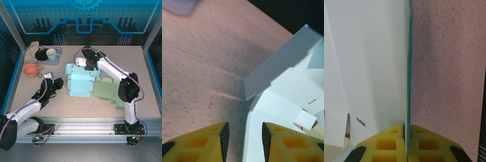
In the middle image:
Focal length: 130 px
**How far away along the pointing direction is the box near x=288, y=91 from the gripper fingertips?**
Along the tool axis, the box near x=288, y=91 sits beyond the tool tip by 14.4 centimetres.

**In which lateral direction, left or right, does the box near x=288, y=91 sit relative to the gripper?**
To grasp the box near x=288, y=91, the jaws have to slide right.

